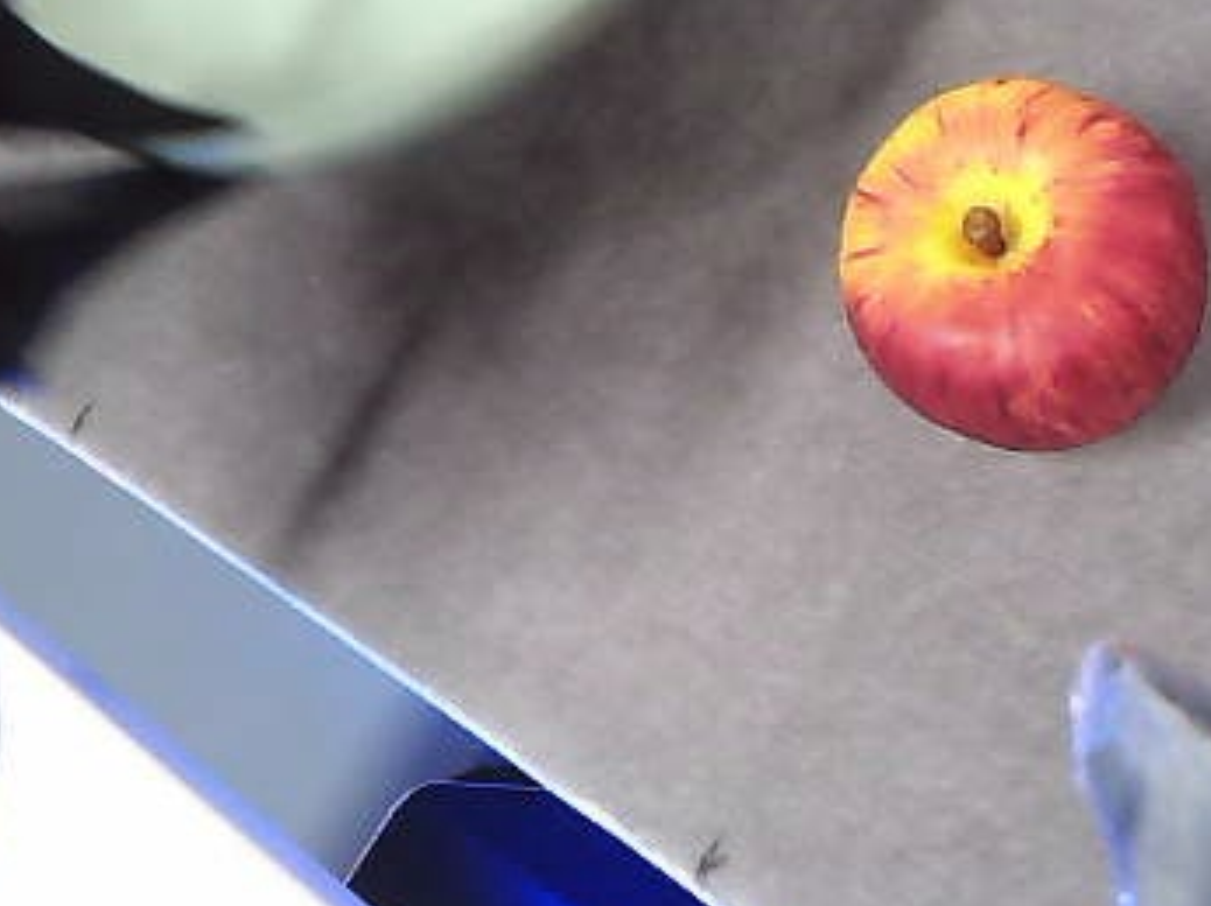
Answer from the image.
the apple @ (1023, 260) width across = 6.6cm
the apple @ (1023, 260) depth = 29.5cm
